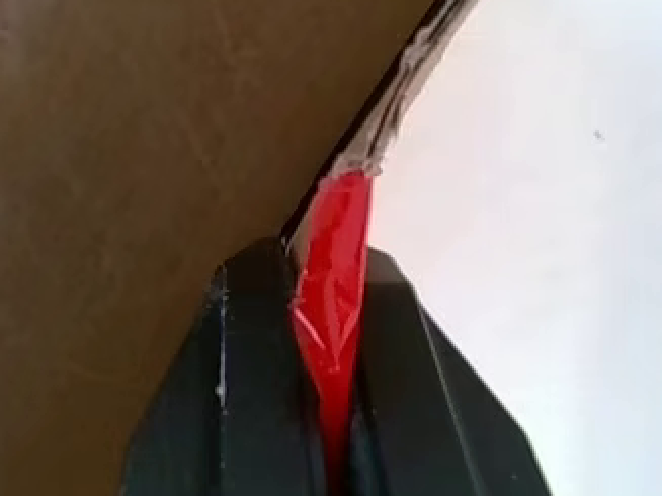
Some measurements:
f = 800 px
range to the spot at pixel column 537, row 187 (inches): 7.4
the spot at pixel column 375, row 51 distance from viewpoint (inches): 3.9
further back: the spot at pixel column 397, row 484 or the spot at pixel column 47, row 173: spot at pixel column 47, row 173
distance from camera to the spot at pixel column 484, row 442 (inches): 2.6
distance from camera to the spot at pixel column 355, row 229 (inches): 3.0
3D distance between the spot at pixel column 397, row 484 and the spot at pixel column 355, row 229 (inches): 1.0
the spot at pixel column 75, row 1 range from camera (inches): 3.6
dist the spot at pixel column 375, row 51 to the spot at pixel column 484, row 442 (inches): 2.1
